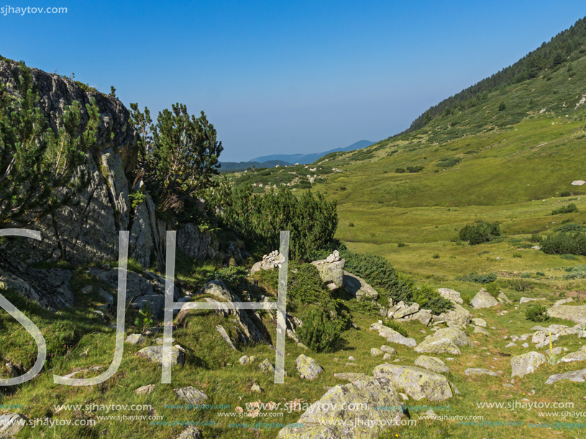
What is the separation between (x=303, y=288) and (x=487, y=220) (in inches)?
2428

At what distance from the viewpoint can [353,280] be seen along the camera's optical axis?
85.2ft

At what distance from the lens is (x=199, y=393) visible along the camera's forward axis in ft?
23.5

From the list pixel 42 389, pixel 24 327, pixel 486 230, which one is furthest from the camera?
pixel 486 230

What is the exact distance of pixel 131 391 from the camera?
6.41 meters

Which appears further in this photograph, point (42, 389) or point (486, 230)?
point (486, 230)

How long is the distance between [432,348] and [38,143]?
19.7 meters

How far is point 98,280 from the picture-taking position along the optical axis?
10.8m

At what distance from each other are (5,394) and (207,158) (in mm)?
15880

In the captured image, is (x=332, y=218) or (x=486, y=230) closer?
(x=332, y=218)

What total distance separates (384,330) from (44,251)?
17.9 meters

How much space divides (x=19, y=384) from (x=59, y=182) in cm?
486

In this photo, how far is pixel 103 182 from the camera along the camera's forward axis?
13.1 m

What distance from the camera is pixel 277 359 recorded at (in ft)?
37.1

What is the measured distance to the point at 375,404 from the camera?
8.17 m

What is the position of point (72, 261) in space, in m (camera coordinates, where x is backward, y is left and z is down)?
(-11.35, 8.27, 1.60)

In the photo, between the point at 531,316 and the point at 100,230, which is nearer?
the point at 100,230

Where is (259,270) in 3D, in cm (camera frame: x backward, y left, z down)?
(-2095, 234, 353)

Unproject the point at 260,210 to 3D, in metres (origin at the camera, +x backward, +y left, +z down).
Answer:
(-30.45, 3.25, -0.85)

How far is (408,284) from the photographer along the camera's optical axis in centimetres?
2688

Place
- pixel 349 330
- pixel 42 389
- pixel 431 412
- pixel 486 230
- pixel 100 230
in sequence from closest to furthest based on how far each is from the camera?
pixel 42 389, pixel 431 412, pixel 100 230, pixel 349 330, pixel 486 230

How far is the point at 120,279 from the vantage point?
10.8 metres

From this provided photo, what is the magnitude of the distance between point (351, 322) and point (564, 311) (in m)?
14.3
